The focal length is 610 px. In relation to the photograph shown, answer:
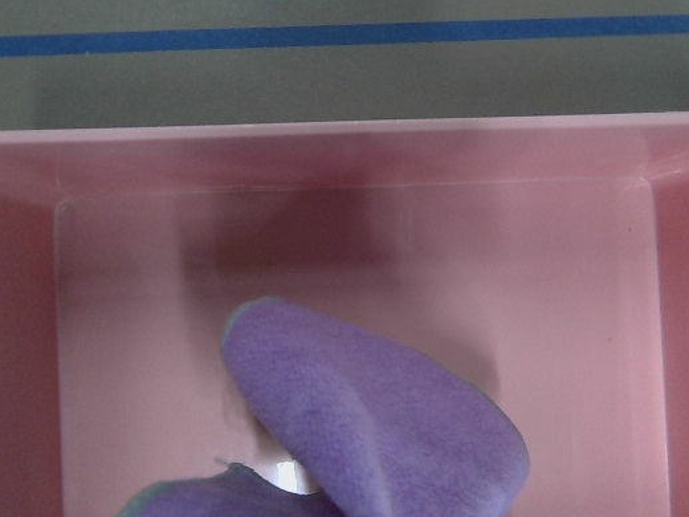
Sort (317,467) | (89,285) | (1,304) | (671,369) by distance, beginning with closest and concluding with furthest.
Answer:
(317,467)
(1,304)
(89,285)
(671,369)

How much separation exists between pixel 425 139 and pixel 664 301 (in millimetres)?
177

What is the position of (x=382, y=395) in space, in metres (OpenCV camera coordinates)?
(0.014, 0.052, 0.233)

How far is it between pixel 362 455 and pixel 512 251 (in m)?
0.152

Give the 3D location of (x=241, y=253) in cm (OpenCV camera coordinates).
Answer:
(-5.0, -0.2, 30.0)

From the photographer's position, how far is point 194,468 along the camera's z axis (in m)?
0.298

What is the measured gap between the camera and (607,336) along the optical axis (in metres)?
0.316

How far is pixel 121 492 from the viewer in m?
0.294

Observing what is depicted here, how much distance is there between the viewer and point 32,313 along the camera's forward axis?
0.880ft

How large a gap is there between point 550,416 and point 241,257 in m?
0.174

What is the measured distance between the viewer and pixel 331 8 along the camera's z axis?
0.307m

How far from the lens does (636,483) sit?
1.042ft

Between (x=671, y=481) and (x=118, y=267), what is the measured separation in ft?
0.975

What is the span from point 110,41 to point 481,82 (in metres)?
0.187

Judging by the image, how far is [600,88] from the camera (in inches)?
12.51

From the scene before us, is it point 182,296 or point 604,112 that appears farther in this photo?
point 604,112

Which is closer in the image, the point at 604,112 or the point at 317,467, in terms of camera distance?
the point at 317,467

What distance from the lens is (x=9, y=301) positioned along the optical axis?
25.0 cm

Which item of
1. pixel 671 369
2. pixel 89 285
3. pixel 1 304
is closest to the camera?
pixel 1 304

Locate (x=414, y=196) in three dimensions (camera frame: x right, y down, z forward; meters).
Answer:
(0.035, -0.031, 0.307)

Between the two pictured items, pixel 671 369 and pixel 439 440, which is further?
pixel 671 369

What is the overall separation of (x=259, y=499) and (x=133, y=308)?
0.132 m

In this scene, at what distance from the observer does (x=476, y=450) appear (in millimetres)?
223
